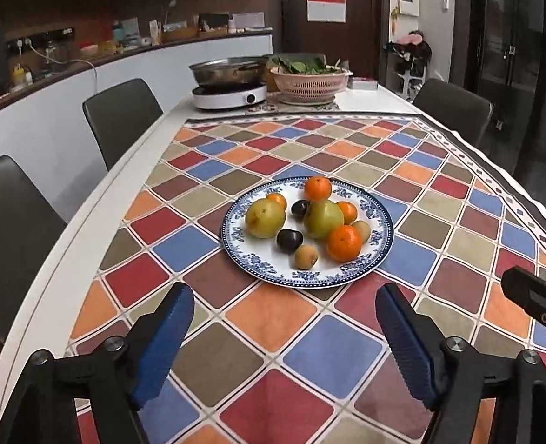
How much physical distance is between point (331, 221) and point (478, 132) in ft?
2.13

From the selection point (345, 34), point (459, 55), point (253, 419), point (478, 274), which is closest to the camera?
point (253, 419)

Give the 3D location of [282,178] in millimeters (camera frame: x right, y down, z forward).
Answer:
(15, -69, 451)

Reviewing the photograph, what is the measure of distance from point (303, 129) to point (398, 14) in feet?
6.77

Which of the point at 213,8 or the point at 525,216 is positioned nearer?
the point at 525,216

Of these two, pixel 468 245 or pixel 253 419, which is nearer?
pixel 253 419

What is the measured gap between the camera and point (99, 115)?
746mm

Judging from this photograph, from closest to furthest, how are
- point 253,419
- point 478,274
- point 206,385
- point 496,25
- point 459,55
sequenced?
point 253,419 < point 206,385 < point 478,274 < point 496,25 < point 459,55

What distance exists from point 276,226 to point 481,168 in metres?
0.49

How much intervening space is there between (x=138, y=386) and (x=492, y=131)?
208.3 cm

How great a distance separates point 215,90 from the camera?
2.698 ft

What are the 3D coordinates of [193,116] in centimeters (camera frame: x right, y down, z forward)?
(-24.8, -32.3, 81.9)

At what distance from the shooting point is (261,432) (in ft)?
0.59

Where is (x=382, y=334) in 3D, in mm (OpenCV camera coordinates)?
(103, 108, 244)

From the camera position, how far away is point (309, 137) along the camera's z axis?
0.62 meters

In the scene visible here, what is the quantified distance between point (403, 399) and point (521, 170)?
1.63 metres

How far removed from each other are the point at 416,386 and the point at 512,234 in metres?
0.42

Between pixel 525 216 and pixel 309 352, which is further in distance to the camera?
pixel 525 216

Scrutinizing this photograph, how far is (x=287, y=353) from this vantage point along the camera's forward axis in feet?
0.78

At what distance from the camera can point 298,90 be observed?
2.596ft

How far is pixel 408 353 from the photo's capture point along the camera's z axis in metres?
0.08

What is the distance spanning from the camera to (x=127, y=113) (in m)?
0.86

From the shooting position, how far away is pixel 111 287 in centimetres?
30.3
